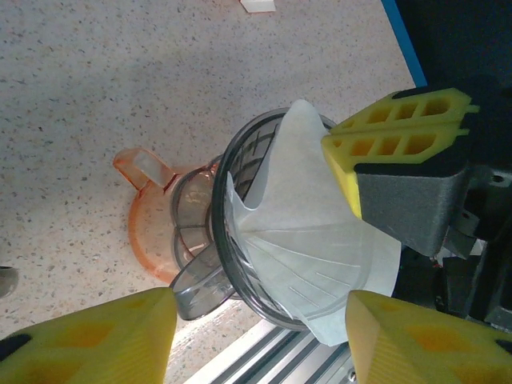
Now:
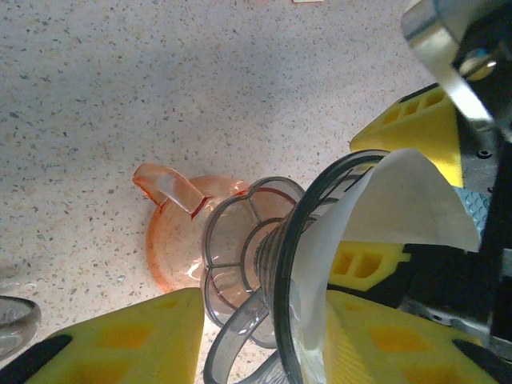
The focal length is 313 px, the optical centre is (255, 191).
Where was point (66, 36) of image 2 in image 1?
[39, 45]
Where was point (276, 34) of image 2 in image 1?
[233, 40]
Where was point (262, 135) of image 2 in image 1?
[225, 128]
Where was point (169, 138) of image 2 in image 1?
[137, 131]
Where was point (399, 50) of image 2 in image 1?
[352, 52]
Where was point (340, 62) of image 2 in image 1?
[296, 63]
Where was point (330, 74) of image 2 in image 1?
[287, 74]
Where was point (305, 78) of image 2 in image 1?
[263, 77]
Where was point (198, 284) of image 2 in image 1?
[169, 262]
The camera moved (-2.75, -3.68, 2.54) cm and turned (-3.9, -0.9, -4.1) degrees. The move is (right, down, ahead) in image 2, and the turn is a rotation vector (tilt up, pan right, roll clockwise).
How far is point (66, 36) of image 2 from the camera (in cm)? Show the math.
In image 1: (39, 45)
Lens distortion: small
Corrected for the turn = (39, 45) rotated by (3.9, 0.9, 4.1) degrees = (50, 4)
Shift in y = 4 - 36 = -32 px
Pixels from centre = 4 - 191 = -187 px
Depth = (focal length × move down - pixels from centre × move ahead) / shift = (313 × (-3.68) - (-187) × 2.54) / (-32) = (-1151.84 - (-474.98)) / (-32) = -676.86 / (-32) = 21.2 cm
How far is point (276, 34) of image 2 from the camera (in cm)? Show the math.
In image 1: (233, 40)
Lens distortion: small
Corrected for the turn = (233, 40) rotated by (3.9, 0.9, 4.1) degrees = (249, 12)
Shift in x = 249 - 276 = -27 px
Pixels from centre = 249 - 255 = -6 px
Depth = (focal length × move right - pixels from centre × move ahead) / shift = (313 × (-2.75) - (-6) × 2.54) / (-27) = (-860.75 - (-15.24)) / (-27) = -845.51 / (-27) = 31.3 cm
